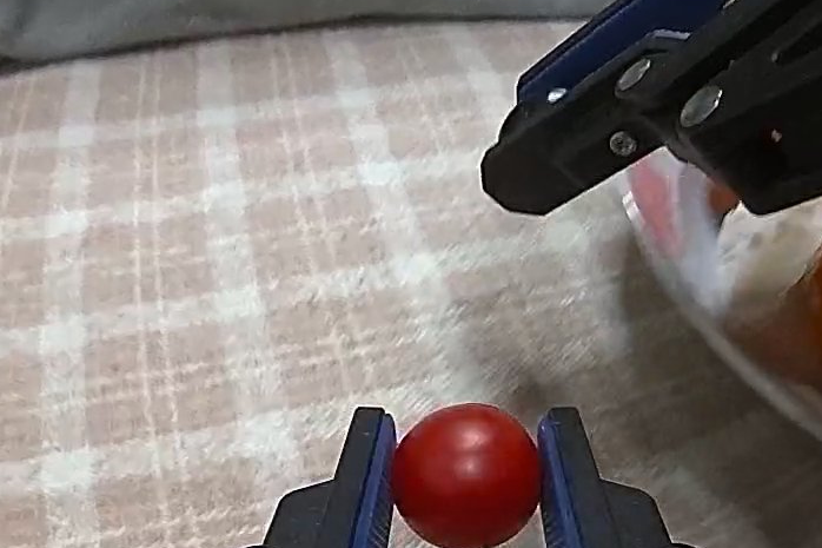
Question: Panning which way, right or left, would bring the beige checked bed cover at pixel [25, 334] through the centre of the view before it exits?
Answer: left

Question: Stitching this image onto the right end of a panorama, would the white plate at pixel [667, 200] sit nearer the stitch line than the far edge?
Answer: no

